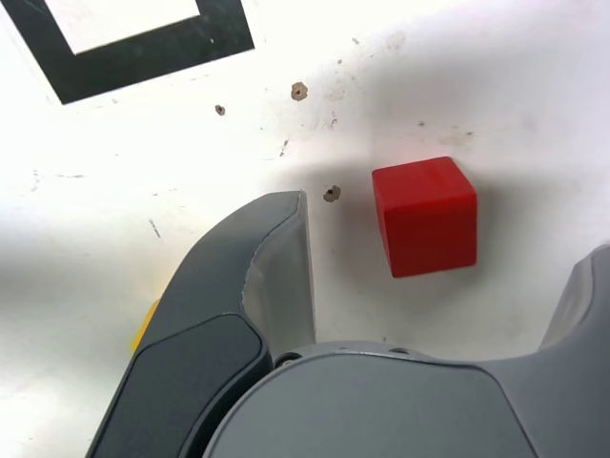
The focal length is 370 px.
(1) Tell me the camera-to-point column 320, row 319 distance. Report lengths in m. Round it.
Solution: 0.25 m
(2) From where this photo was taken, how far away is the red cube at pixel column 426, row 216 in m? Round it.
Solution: 0.15 m
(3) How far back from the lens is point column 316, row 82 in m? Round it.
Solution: 0.17 m
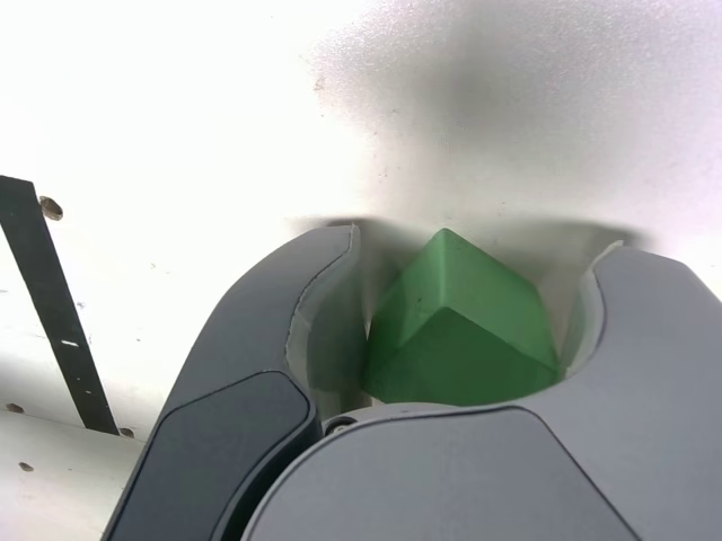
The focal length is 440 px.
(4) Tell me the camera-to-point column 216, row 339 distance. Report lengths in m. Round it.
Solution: 0.08 m
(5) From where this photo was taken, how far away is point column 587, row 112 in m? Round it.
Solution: 0.11 m
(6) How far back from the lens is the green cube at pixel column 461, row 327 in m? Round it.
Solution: 0.11 m
